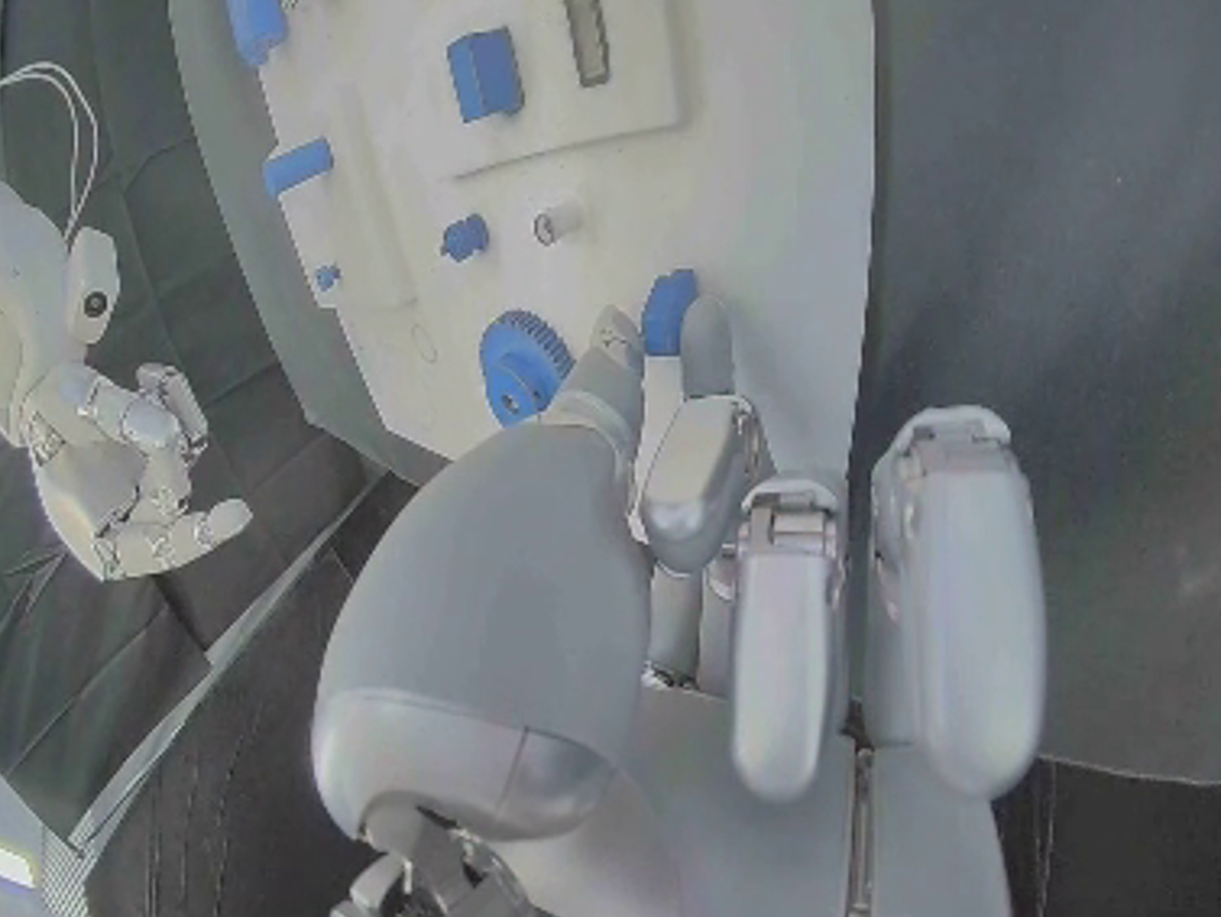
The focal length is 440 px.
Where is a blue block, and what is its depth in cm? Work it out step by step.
Pixel: (484, 69)
Edge pixels: (476, 32), (494, 115)
Size in the image = √((494 − 476)² + (115 − 32)²) = 85 px
Actual size ≈ 2.3 cm
Distance from the camera = focal length × actual size ÷ size in the image = 440 × 2.3 ÷ 85 = 11.9 cm
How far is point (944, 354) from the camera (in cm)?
11.0
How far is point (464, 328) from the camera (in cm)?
22.2
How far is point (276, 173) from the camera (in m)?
0.17
